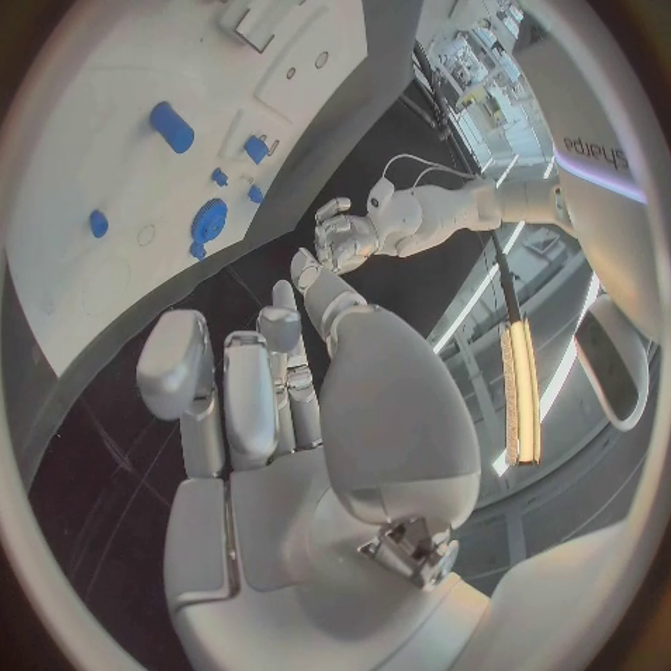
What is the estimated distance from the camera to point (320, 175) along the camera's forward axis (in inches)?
20.42

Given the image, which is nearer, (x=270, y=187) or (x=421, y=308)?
(x=270, y=187)

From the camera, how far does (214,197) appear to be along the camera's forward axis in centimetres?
19.9

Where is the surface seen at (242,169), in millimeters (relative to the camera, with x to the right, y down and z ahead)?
(-129, -188, 208)

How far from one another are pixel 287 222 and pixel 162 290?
1.626 ft

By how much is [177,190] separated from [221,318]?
2.495 feet

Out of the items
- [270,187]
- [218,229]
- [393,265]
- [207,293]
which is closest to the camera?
[218,229]

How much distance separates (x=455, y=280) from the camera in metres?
1.196

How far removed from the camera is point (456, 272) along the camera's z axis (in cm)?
118.0

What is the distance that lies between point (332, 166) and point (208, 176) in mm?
517

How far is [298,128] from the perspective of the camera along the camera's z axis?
0.237 metres

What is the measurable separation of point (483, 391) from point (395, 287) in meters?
1.636

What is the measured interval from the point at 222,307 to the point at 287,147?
2.435 ft

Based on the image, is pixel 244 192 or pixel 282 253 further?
pixel 282 253

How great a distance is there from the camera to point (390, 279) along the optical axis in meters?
1.091

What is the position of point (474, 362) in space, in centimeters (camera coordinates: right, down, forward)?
(174.9, 26.7, 200.3)

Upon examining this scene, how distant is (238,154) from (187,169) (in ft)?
0.227

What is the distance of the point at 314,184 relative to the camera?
1.792 feet

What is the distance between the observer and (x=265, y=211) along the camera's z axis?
0.389 meters

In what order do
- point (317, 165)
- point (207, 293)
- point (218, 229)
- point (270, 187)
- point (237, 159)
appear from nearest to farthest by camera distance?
point (237, 159)
point (218, 229)
point (270, 187)
point (317, 165)
point (207, 293)

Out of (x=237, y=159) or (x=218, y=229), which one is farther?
(x=218, y=229)

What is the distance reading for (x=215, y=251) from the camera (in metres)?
0.304

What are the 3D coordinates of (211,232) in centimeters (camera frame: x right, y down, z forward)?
(-17.3, -11.6, 21.6)
